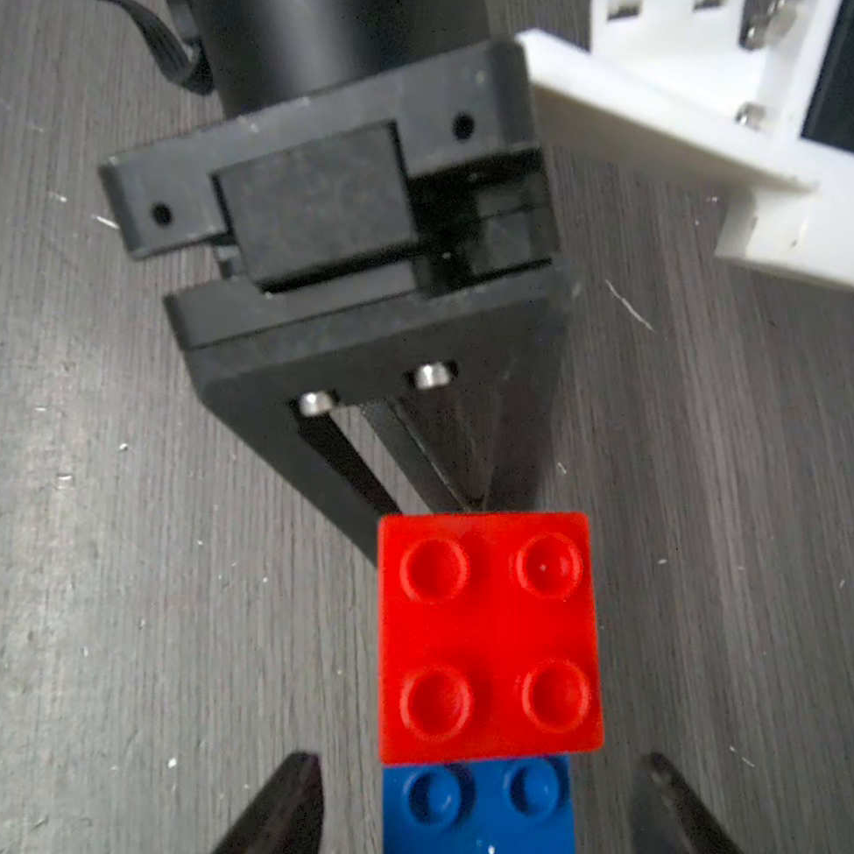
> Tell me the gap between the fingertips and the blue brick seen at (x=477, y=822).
6 millimetres
